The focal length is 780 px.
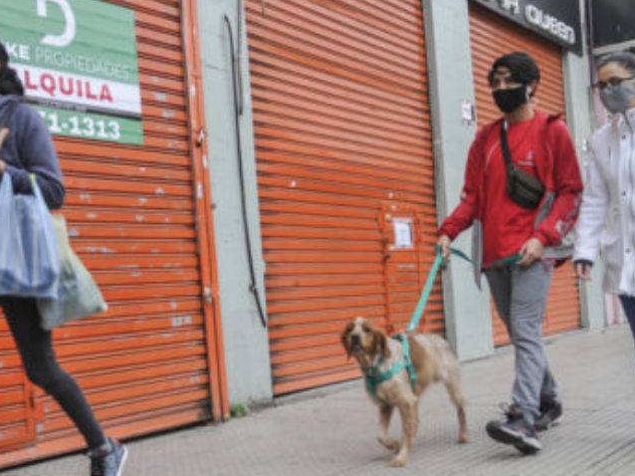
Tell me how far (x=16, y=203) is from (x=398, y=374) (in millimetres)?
2082

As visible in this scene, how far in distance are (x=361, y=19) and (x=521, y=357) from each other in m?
4.63

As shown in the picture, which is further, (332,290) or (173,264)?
(332,290)

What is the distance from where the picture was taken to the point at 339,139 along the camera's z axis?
7318 millimetres

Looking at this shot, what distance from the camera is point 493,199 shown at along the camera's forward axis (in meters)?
4.38

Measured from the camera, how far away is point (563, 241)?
14.0 ft

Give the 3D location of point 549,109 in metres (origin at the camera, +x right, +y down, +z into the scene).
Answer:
(3.35, -1.84, 11.57)

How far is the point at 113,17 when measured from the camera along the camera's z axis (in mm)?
5294

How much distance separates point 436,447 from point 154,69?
10.5ft

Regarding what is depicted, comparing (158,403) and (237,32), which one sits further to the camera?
(237,32)

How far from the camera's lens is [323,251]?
273 inches

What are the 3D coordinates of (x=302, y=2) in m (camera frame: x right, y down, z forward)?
(-0.13, -2.09, 7.11)

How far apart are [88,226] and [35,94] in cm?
84

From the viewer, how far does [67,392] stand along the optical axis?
340cm

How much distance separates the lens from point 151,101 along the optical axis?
548cm

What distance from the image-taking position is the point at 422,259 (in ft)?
27.0

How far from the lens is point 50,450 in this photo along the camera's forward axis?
445 centimetres

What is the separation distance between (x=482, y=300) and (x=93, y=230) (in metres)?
5.43

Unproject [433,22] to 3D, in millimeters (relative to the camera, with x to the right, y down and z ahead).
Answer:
(1256, -2331, 8712)

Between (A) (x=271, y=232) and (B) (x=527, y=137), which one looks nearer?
(B) (x=527, y=137)

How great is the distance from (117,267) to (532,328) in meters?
2.59

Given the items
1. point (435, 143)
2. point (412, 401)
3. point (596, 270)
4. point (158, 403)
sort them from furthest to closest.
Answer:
point (596, 270) → point (435, 143) → point (158, 403) → point (412, 401)

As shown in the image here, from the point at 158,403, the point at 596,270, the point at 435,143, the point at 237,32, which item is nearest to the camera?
the point at 158,403
